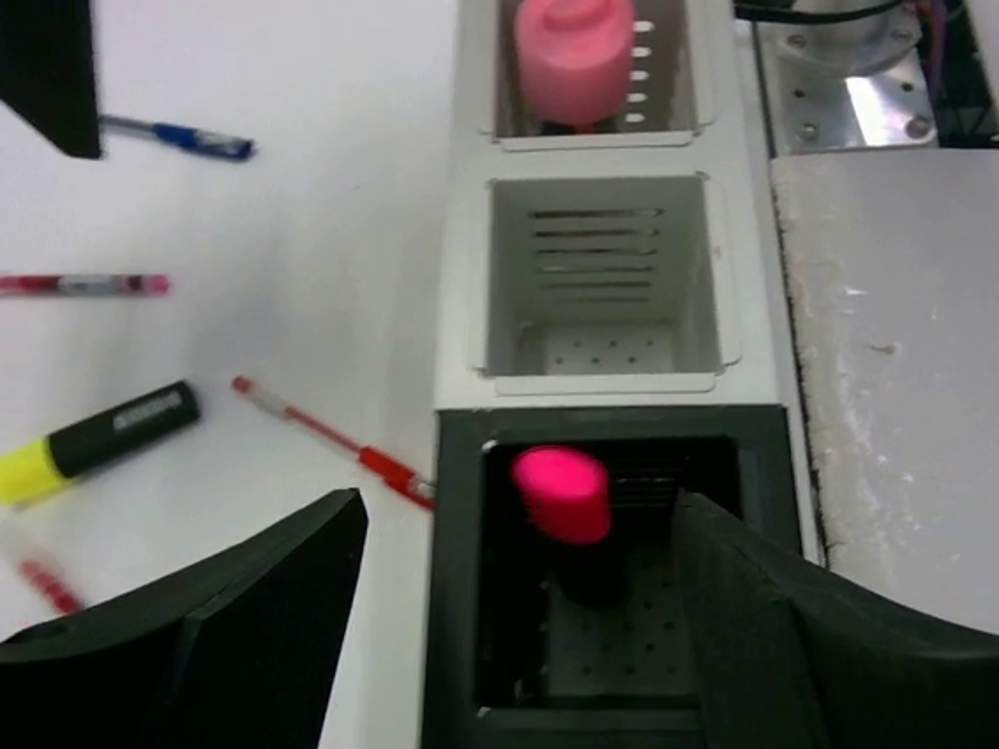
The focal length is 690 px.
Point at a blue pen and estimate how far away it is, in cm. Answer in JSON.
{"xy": [193, 140], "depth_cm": 41.9}
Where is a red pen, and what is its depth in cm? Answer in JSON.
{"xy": [382, 463], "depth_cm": 34.0}
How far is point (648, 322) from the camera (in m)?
0.332
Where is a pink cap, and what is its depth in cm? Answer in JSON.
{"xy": [574, 43], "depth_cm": 23.7}
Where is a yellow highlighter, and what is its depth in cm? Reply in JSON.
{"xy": [45, 467], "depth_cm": 34.4}
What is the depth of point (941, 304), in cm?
35.1
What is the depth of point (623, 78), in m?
0.248
